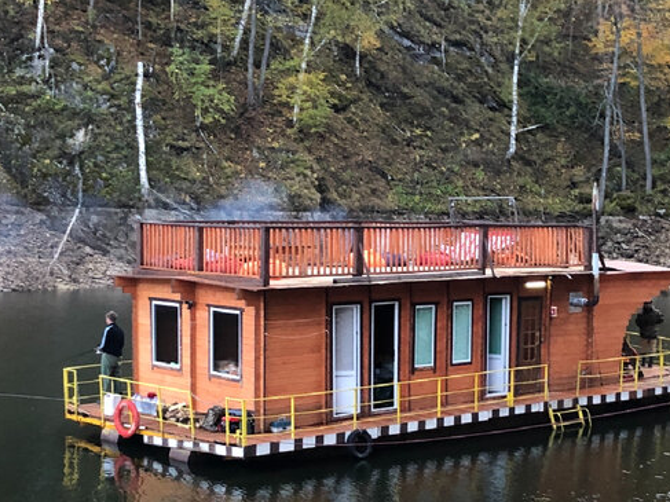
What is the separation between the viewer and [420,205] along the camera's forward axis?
56263mm

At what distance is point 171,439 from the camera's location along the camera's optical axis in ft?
75.1

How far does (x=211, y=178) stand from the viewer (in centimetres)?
5333

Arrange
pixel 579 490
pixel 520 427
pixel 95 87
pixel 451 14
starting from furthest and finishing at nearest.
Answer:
pixel 451 14
pixel 95 87
pixel 520 427
pixel 579 490

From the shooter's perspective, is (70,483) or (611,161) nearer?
(70,483)

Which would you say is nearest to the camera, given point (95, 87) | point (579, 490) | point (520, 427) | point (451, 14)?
point (579, 490)

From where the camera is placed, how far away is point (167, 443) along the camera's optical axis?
75.5 ft

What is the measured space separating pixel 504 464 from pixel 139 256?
934 cm

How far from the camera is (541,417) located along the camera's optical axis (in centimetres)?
2643

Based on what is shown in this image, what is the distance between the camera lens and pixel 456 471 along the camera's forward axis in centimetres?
2295

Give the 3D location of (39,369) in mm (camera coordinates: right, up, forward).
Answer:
(-8328, -3393, 31598)

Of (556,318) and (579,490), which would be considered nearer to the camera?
(579,490)

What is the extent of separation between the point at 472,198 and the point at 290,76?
13.8 m

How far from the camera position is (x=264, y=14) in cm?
6035

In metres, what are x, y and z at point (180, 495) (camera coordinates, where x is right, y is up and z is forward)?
(-2.91, -4.67, 20.79)

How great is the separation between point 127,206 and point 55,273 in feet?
16.2

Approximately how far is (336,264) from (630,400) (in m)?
9.95

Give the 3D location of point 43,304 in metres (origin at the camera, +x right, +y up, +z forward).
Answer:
(-11.48, -2.19, 44.40)

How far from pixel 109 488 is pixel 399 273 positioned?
7.67 meters

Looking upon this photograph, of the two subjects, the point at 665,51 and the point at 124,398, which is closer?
the point at 124,398

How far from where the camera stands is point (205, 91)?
184 feet

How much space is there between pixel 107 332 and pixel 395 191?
3246 centimetres

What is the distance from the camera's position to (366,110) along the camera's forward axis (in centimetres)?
6113
